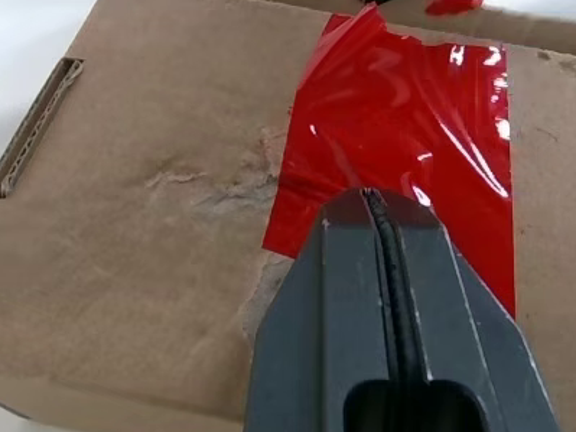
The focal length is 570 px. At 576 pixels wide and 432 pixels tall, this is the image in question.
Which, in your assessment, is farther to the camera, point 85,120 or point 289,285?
point 85,120

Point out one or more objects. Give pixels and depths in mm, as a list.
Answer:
- tape (394, 113): 124 mm

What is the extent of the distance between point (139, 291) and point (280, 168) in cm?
3.7

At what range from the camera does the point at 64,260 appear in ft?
0.373

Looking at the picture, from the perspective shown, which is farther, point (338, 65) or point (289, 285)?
point (338, 65)

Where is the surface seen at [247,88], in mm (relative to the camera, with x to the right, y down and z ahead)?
(-9, -30, 134)

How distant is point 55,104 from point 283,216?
61mm

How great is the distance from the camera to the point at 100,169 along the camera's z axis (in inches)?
4.89

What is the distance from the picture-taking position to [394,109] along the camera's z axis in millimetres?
125

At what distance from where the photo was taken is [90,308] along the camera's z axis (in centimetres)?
11.0

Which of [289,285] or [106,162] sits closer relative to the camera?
[289,285]

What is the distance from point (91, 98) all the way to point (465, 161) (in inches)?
3.39

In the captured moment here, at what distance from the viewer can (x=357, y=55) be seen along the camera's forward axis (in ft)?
0.440

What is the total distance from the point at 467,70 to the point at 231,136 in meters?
0.058

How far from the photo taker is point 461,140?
0.396ft

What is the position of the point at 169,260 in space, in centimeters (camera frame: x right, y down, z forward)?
(-2.3, 0.9, 11.4)

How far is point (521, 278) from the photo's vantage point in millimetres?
109

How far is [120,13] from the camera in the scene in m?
0.148
